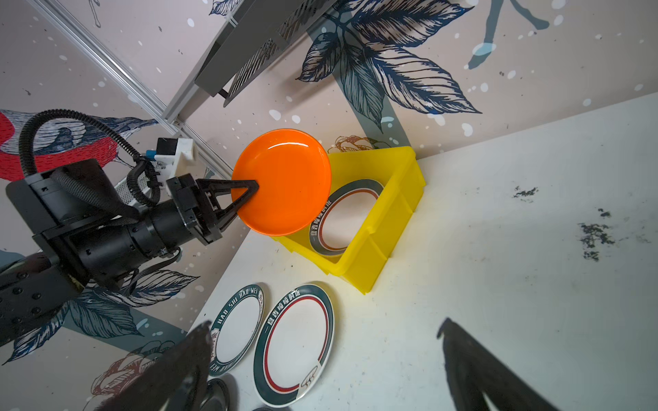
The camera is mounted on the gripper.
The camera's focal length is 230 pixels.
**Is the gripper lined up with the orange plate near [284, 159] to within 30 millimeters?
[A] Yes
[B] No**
[B]

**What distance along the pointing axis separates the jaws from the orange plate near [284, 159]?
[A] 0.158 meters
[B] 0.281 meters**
[B]

